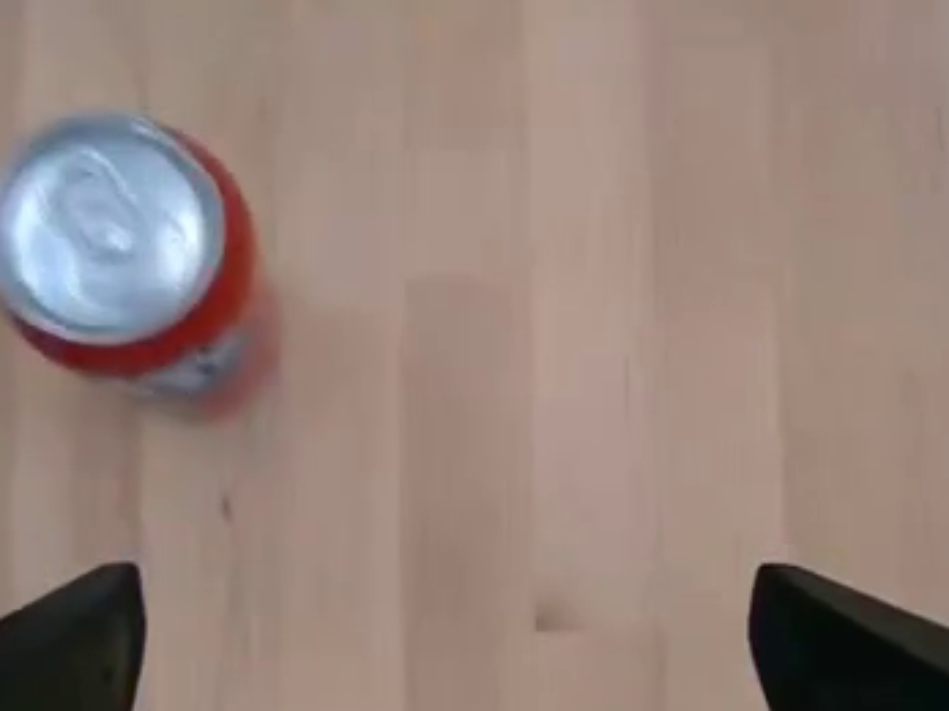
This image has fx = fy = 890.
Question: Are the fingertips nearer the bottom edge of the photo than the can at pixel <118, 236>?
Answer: Yes.

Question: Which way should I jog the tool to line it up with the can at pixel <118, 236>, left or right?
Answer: Left.

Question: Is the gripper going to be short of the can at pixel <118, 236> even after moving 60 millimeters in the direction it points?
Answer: Yes.

